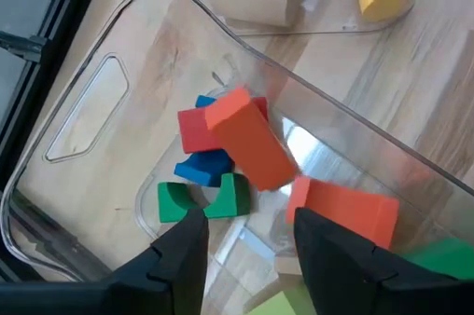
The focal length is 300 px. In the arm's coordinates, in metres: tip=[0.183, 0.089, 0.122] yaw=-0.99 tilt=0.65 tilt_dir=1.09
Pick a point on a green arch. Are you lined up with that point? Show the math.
Green arch: pixel (225, 204)
Spot straight below the gripper: (296, 228)
Gap right in the image ≈ -0.042 m
Gap up in the image ≈ 0.016 m
Image right, in the arm's axes = (cos(yaw), sin(yaw)) = (cos(-0.99), sin(-0.99)) = (0.549, -0.836)
Image up, in the arm's axes = (-sin(yaw), cos(yaw)) = (0.836, 0.549)
Move = gap right * image right + gap up * image up = -0.042 * (0.549, -0.836) + 0.016 * (0.836, 0.549) = (-0.010, 0.044) m
Goal = tip + move = (0.183, 0.089) + (-0.010, 0.044) = (0.173, 0.133) m
Length of the move = sqrt((-0.010)^2 + 0.044^2) = 0.045 m
Lined up (within 0.02 m)? 0.045 >= 0.02, so no
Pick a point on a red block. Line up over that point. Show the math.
Red block: pixel (197, 130)
Spot straight below the gripper: (296, 228)
Gap right in the image ≈ -0.057 m
Gap up in the image ≈ 0.067 m
Image right, in the arm's axes = (cos(yaw), sin(yaw)) = (cos(-0.99), sin(-0.99)) = (0.549, -0.836)
Image up, in the arm's axes = (-sin(yaw), cos(yaw)) = (0.836, 0.549)
Move = gap right * image right + gap up * image up = -0.057 * (0.549, -0.836) + 0.067 * (0.836, 0.549) = (0.025, 0.084) m
Goal = tip + move = (0.183, 0.089) + (0.025, 0.084) = (0.208, 0.173) m
Length of the move = sqrt(0.025^2 + 0.084^2) = 0.088 m
Lined up before the move (within 0.02 m)? 0.088 >= 0.02, so no
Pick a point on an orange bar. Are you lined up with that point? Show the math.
Orange bar: pixel (247, 140)
Spot straight below the gripper: (296, 228)
Gap right in the image ≈ -0.021 m
Gap up in the image ≈ 0.056 m
Image right, in the arm's axes = (cos(yaw), sin(yaw)) = (cos(-0.99), sin(-0.99)) = (0.549, -0.836)
Image up, in the arm's axes = (-sin(yaw), cos(yaw)) = (0.836, 0.549)
Move = gap right * image right + gap up * image up = -0.021 * (0.549, -0.836) + 0.056 * (0.836, 0.549) = (0.035, 0.048) m
Goal = tip + move = (0.183, 0.089) + (0.035, 0.048) = (0.218, 0.137) m
Length of the move = sqrt(0.035^2 + 0.048^2) = 0.059 m
Lined up (within 0.02 m)? 0.059 >= 0.02, so no
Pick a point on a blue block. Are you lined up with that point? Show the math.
Blue block: pixel (201, 168)
Spot straight below the gripper: (296, 228)
Gap right in the image ≈ -0.059 m
Gap up in the image ≈ 0.042 m
Image right, in the arm's axes = (cos(yaw), sin(yaw)) = (cos(-0.99), sin(-0.99)) = (0.549, -0.836)
Image up, in the arm's axes = (-sin(yaw), cos(yaw)) = (0.836, 0.549)
Move = gap right * image right + gap up * image up = -0.059 * (0.549, -0.836) + 0.042 * (0.836, 0.549) = (0.003, 0.072) m
Goal = tip + move = (0.183, 0.089) + (0.003, 0.072) = (0.186, 0.161) m
Length of the move = sqrt(0.003^2 + 0.072^2) = 0.072 m
Lined up (within 0.02 m)? 0.072 >= 0.02, so no
